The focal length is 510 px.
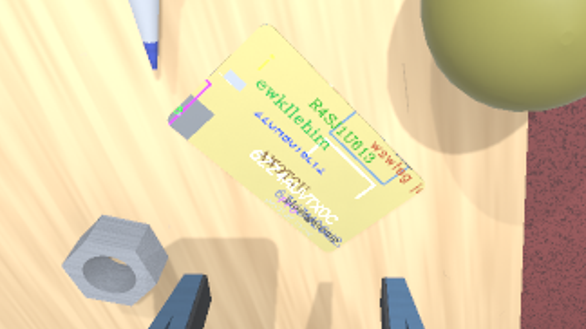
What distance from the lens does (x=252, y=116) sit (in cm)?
18.8

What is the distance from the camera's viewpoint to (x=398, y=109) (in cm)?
18.1

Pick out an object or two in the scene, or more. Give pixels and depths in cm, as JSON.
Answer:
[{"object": "nut", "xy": [109, 272], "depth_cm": 22.8}, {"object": "card", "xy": [295, 141], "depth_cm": 19.2}]

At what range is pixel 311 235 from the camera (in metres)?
0.215

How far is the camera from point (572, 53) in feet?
0.355

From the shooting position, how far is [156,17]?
164 millimetres

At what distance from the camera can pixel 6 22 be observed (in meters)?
0.181

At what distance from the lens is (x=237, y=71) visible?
0.589ft
